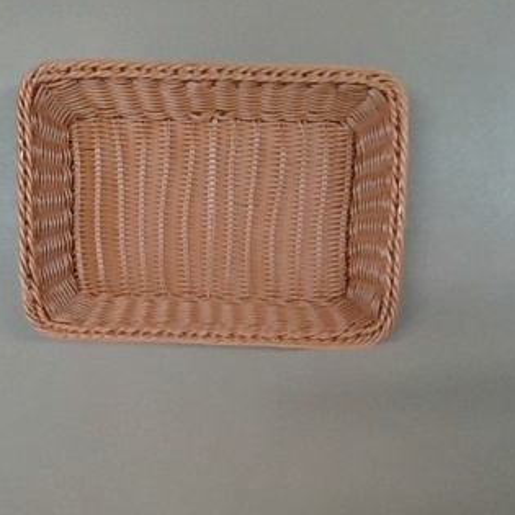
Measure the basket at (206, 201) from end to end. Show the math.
True span ≈ 34.0 cm
Edges: (20, 198), (403, 209)
Span in pixels = √((403 - 20)² + (209 - 198)²) = 383 px
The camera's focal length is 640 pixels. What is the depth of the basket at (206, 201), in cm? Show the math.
Depth = focal length · true span / span in pixels = 640 · 34.0 / 383 = 56.8 cm
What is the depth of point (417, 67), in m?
0.603
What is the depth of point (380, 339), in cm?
58.1
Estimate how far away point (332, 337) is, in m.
0.584
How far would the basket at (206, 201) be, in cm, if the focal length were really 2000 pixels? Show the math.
Depth = focal length · true span / span in pixels = 2000 · 34.0 / 383 = 177.5 cm
